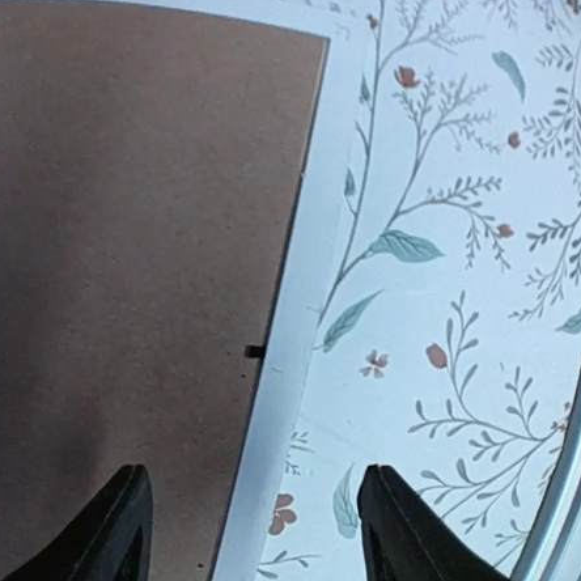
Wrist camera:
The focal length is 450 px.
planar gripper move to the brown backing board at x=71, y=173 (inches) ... left: 2.7; up: 2.0
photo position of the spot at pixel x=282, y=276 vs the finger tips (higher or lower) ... higher
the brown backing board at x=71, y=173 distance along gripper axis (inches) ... 3.5
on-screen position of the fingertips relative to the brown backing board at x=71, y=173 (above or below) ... below
